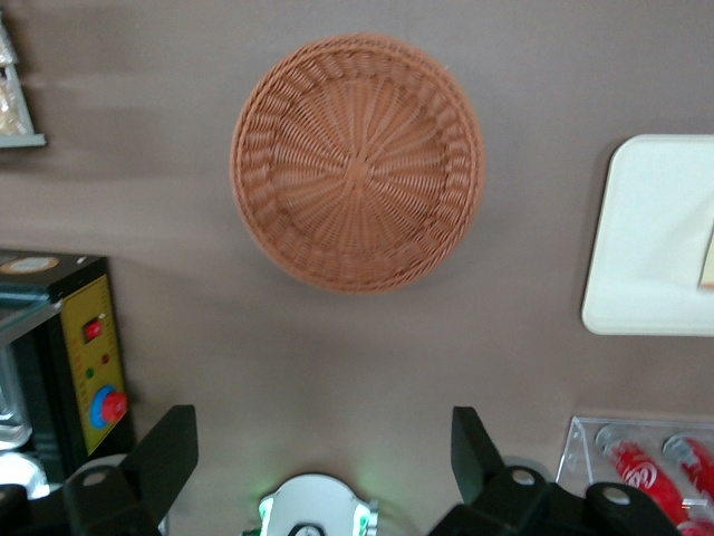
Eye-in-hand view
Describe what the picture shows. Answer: A round wicker basket sits on a plain greyish surface, with a white tray, red cans in a clear container, a black and yellow device with a red button, and black gripper fingers around the edges.
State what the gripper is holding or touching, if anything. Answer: The gripper is open and doesn't appear to be holding anything.
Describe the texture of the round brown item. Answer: It has a woven texture with strands radiating out from its centre.
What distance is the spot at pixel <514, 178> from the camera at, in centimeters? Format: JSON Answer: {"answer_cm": 54.6}
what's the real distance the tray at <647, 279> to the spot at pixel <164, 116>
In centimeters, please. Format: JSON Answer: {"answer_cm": 66.8}
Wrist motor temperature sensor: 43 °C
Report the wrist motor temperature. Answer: 43 °C
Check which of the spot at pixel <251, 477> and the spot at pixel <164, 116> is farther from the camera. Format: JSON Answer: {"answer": "spot at pixel <251, 477>"}
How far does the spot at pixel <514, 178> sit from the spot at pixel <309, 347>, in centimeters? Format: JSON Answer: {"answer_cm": 36.8}
